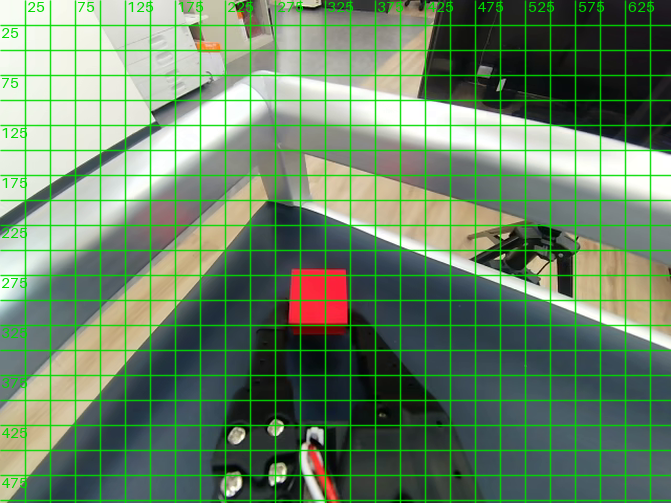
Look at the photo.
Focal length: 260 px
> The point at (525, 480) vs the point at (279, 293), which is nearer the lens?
The point at (525, 480)
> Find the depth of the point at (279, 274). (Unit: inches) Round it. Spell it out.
Seven inches
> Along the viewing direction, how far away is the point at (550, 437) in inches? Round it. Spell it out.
Four inches
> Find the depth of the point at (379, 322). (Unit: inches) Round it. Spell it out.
Six inches
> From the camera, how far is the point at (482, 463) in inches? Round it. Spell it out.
Four inches
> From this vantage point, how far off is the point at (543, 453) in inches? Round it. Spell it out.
Four inches
